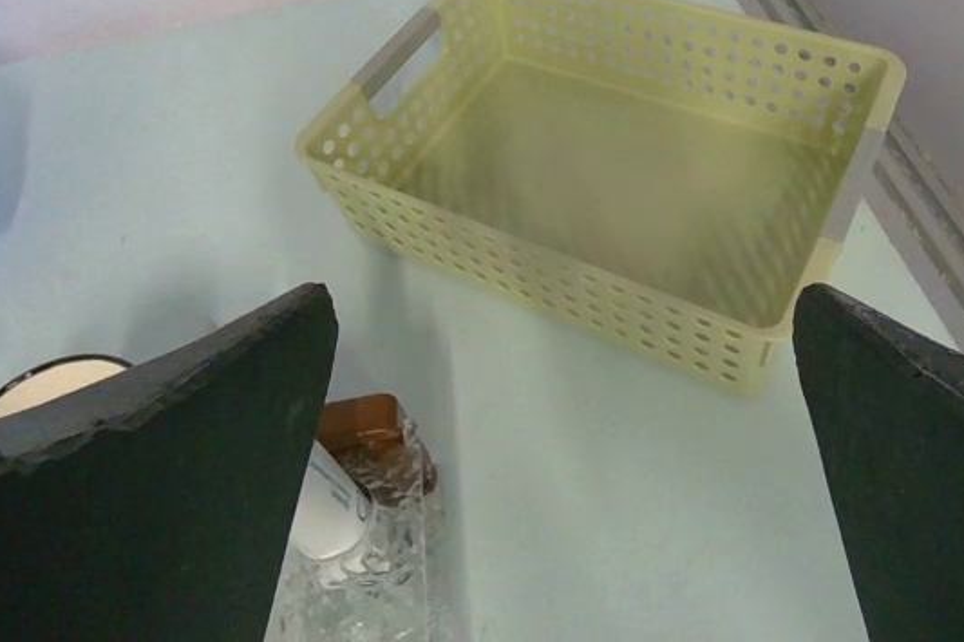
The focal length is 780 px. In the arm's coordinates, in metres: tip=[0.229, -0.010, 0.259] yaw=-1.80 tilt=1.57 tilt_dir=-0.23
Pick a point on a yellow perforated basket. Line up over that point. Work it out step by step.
Yellow perforated basket: pixel (597, 143)
Going straight down, the gripper lands at: (632, 608)
Error right in the picture: about -0.007 m
Error up in the picture: about 0.282 m
Picture right, in the arm's axes = (cos(yaw), sin(yaw)) = (cos(-1.80), sin(-1.80)) = (-0.227, -0.974)
Picture up, in the arm's axes = (-sin(yaw), cos(yaw)) = (0.974, -0.227)
Move = error right * picture right + error up * picture up = -0.007 * (-0.227, -0.974) + 0.282 * (0.974, -0.227) = (0.276, -0.057) m
Target = tip + move = (0.229, -0.010) + (0.276, -0.057) = (0.505, -0.067) m
Distance to move = sqrt(0.276^2 + (-0.057)^2) = 0.282 m
Lined up to begin with (within 0.02 m)? 0.282 >= 0.02, so no
